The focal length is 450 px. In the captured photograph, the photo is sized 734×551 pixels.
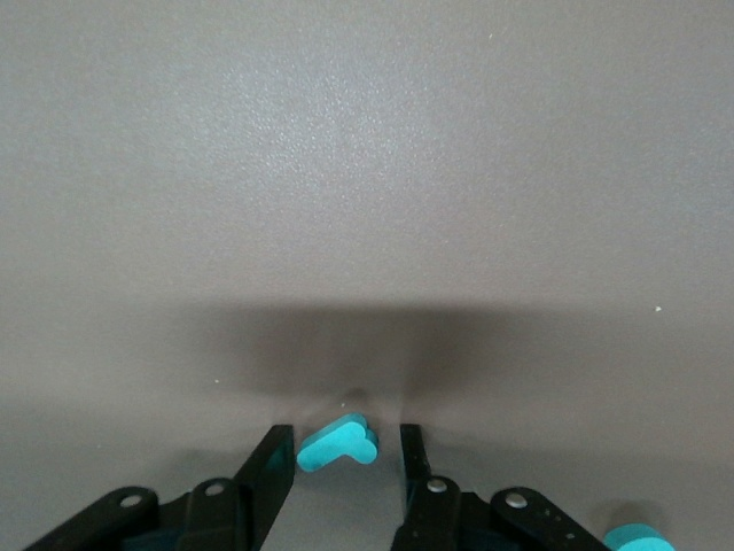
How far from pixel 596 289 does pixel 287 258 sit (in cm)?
10.4

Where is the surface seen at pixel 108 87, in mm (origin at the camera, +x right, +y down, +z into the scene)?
(-83, -61, 140)

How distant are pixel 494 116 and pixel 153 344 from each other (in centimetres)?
13.5

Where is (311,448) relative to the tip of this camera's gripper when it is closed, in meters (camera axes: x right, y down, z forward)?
(-0.009, -0.007, -0.019)

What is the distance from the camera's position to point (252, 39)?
0.14 meters

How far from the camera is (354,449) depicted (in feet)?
0.48

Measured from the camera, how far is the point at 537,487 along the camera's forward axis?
0.514 ft

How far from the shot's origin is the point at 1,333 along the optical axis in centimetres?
14.7

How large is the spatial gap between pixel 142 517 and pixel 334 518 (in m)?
0.07

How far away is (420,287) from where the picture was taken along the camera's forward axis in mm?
148

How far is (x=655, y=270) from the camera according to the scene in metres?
0.15

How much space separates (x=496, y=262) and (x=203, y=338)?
0.330 ft

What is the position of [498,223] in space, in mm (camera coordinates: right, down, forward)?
(42, -19, 146)

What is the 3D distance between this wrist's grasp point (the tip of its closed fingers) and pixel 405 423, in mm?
28

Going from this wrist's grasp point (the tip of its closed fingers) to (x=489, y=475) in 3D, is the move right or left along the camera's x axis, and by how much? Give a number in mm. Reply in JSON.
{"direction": "right", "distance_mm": 52}

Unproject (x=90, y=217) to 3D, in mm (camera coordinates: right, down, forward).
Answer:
(-91, -20, 143)

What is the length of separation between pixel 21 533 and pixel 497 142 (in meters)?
0.21

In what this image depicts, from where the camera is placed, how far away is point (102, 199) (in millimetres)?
143

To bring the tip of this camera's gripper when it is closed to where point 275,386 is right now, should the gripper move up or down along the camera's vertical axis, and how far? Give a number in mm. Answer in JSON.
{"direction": "up", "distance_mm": 26}

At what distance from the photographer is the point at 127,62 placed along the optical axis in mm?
139

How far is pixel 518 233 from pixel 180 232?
4.37 inches

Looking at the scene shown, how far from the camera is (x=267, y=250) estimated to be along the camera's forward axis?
0.478ft
